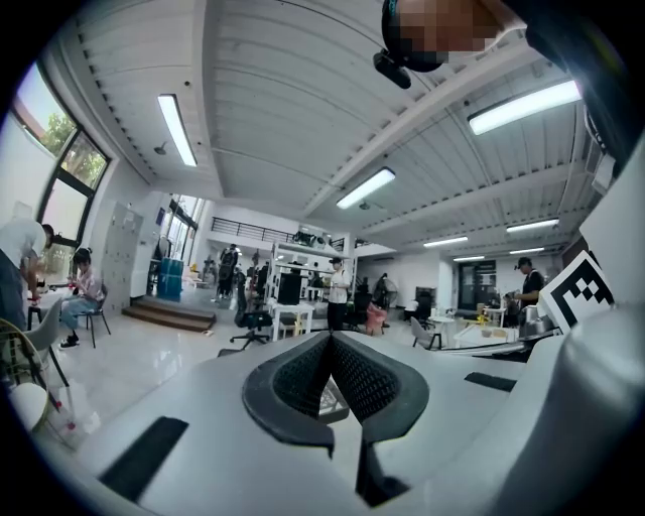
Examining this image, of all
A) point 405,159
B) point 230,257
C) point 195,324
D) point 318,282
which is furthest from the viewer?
point 230,257

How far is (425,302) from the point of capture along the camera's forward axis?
4.283 metres

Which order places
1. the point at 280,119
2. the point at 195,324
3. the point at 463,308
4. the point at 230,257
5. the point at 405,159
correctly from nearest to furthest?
the point at 280,119
the point at 405,159
the point at 195,324
the point at 230,257
the point at 463,308

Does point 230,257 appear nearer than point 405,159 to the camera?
No

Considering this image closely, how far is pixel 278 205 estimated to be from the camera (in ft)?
11.207

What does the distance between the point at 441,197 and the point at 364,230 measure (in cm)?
227.7

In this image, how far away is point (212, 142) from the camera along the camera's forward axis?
1415mm

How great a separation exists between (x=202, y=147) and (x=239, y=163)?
2.109 feet

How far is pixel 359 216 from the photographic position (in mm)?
3592

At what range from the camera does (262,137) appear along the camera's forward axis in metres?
1.571

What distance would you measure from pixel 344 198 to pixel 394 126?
130.0 centimetres

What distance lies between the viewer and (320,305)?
3.575 metres

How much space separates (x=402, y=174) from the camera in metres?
2.006

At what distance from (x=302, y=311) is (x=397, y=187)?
2.547 meters

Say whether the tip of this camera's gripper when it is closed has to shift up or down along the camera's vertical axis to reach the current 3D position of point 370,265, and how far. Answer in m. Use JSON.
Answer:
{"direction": "down", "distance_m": 0.299}

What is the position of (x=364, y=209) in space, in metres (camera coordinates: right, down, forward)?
(0.668, -0.824, 2.476)

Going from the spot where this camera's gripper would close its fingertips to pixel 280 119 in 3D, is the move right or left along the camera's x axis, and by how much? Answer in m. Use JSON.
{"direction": "left", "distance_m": 0.504}

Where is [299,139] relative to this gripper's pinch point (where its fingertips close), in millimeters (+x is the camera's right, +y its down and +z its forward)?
(-324, -1537, 1507)

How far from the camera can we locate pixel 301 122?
4.471 ft

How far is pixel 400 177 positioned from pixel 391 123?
1.004m

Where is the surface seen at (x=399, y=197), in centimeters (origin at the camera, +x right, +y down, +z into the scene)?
(139.9, -113.8, 258.1)

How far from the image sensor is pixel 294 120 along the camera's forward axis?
133.8 cm

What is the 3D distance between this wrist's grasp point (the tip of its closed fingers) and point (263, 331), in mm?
2903

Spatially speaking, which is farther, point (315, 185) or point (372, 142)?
point (315, 185)

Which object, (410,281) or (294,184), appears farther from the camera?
(410,281)

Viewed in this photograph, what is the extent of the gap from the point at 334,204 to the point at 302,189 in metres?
0.756

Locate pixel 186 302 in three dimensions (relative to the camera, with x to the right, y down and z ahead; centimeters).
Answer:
(-301.5, 99.4, 257.6)
